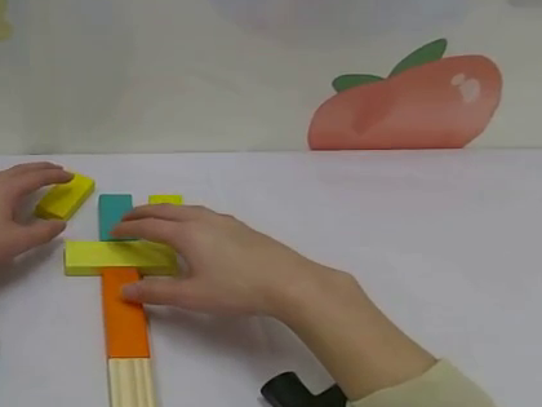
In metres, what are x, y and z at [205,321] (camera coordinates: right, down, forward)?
(-0.046, 0.100, 0.490)

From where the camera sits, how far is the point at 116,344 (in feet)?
1.447

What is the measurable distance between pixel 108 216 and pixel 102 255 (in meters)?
0.054

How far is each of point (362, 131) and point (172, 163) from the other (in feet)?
0.577

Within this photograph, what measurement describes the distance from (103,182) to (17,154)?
0.095m

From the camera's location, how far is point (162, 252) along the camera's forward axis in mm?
513

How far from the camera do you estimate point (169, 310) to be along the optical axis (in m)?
0.488

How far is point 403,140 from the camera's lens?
67.9cm

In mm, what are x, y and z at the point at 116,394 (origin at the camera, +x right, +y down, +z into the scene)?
(-96, 141, 411)

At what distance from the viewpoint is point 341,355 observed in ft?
1.286

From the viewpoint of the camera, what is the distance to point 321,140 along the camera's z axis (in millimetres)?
653

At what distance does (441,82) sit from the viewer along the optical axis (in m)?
0.635

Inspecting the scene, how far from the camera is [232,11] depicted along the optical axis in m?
0.526

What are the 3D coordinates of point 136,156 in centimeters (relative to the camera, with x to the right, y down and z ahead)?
(-12.2, -5.1, 60.4)

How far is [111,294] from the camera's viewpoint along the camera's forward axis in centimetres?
47.7
